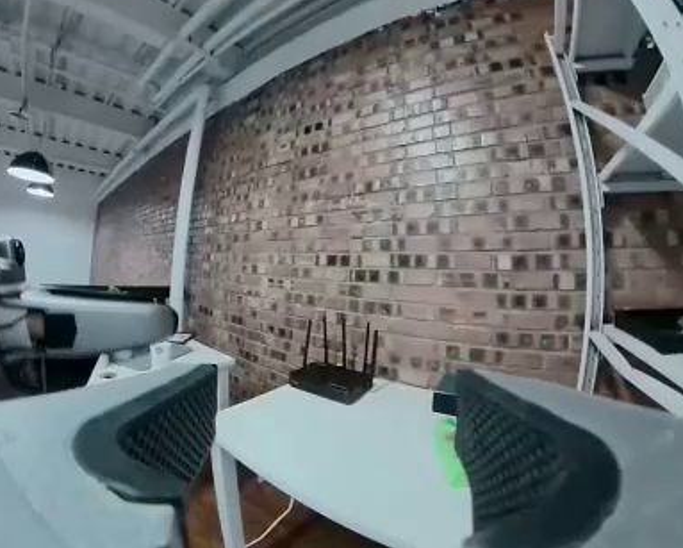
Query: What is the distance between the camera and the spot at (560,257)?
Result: It's 69.3 cm away.
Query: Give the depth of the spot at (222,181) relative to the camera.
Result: Somewhere near 163.7 cm.
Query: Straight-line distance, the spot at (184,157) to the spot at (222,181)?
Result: It's about 78.5 cm.
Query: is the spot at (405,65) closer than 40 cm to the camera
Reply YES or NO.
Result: NO
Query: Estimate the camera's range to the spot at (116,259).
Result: Looks like 314.5 cm.
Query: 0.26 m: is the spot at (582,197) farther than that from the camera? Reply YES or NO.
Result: YES
